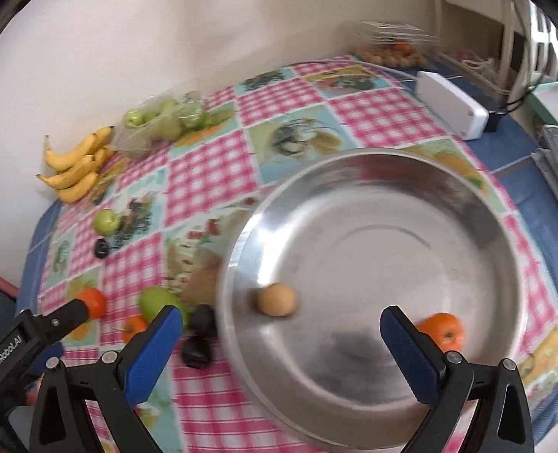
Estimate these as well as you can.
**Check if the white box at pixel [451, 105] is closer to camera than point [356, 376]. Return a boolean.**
false

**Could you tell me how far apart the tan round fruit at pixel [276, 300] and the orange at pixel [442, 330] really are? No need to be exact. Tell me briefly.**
They're about 12 cm apart.

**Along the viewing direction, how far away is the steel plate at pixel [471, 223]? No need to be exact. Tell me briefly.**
About 15 cm from the camera.

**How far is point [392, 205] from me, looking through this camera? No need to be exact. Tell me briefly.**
19 cm or so.

